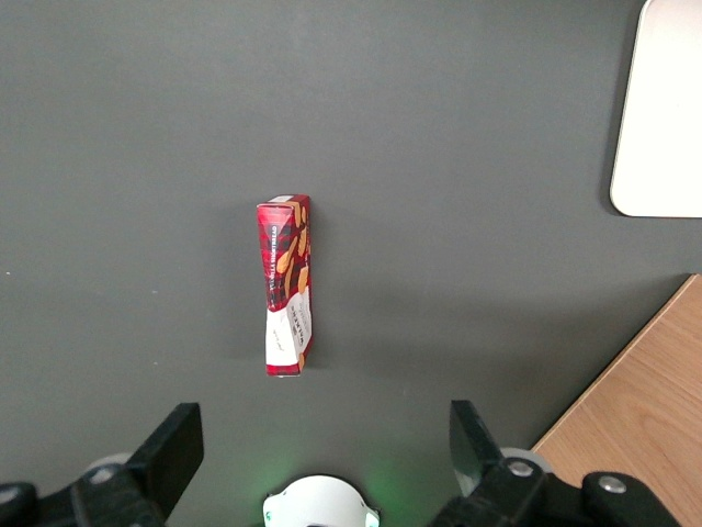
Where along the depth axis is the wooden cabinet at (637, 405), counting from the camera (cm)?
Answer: 52.5cm
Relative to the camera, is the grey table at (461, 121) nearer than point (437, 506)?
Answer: Yep
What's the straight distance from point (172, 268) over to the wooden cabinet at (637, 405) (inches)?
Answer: 25.1in
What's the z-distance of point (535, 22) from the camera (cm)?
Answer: 50.3cm
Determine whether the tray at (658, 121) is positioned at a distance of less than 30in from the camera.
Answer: Yep
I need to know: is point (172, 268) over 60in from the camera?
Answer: Nope
